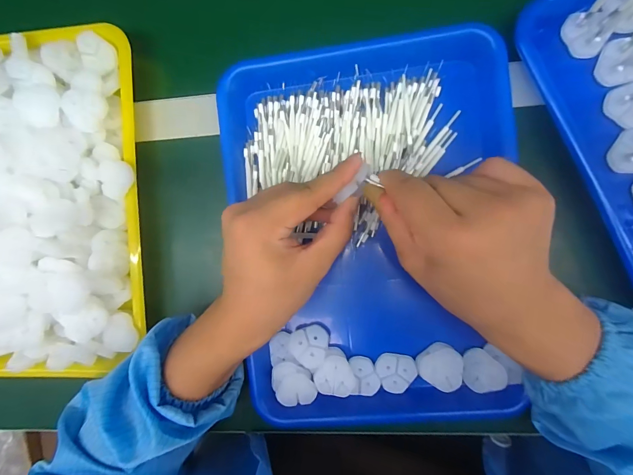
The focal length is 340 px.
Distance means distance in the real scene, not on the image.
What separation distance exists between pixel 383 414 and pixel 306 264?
0.18 meters

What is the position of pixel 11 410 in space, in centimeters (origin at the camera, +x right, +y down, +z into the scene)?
(-32.7, 18.6, 36.7)

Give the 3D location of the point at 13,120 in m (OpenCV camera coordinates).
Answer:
(-0.267, -0.102, 0.301)

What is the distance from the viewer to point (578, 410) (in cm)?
22.5

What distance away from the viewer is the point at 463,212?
0.640ft

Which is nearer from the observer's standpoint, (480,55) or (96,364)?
(480,55)

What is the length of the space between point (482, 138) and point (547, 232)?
123mm

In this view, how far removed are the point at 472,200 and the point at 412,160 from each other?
12.2 centimetres

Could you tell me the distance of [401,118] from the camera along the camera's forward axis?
0.30 m

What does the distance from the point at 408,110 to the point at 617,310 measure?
8.55 inches

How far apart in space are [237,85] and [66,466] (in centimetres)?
33.9

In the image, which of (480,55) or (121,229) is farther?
(121,229)

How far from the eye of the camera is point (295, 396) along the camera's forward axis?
0.31 meters

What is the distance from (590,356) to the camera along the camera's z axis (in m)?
0.22

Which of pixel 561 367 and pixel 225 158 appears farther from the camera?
pixel 225 158

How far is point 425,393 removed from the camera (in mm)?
315

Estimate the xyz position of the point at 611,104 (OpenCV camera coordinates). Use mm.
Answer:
(247, -111, 287)

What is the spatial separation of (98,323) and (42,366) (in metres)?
0.08

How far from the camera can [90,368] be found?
0.33 meters

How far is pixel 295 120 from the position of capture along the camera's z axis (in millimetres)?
307

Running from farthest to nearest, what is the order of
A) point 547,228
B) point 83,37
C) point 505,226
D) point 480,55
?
1. point 83,37
2. point 480,55
3. point 547,228
4. point 505,226

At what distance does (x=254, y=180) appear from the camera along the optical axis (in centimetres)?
31.9

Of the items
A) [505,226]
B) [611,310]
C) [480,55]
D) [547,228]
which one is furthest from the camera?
[480,55]
